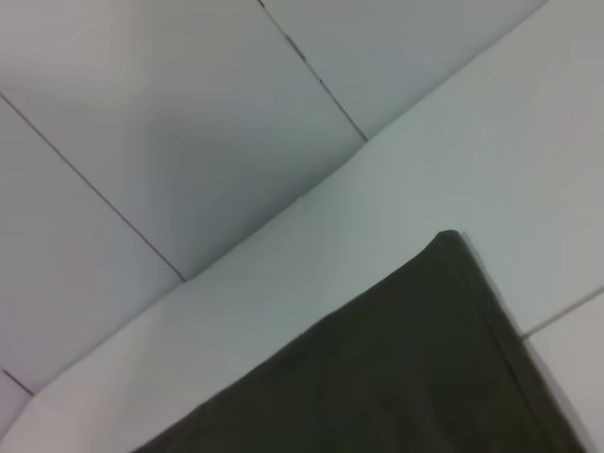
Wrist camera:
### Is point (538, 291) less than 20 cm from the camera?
No

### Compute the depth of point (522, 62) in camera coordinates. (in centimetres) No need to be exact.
Depth: 70 cm.

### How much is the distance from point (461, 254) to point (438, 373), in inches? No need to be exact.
Close to 5 in.

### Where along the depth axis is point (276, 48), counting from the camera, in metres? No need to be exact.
0.80 m or so.

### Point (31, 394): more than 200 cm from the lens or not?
No

